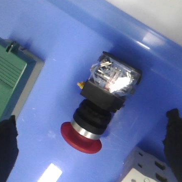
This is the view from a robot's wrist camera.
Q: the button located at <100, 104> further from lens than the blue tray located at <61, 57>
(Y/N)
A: N
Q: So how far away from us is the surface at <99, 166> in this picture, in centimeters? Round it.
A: Seen from the camera, the surface at <99, 166> lies at a depth of 20 centimeters.
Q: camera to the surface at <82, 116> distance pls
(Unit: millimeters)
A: The estimated depth of the surface at <82, 116> from the camera is 163 millimeters.
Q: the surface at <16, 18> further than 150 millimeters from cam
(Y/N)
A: Y
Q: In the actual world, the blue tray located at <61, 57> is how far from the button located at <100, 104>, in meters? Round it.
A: Between the blue tray located at <61, 57> and the button located at <100, 104>, the distance is 0.06 meters.
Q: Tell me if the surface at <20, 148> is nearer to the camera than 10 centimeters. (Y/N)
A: N
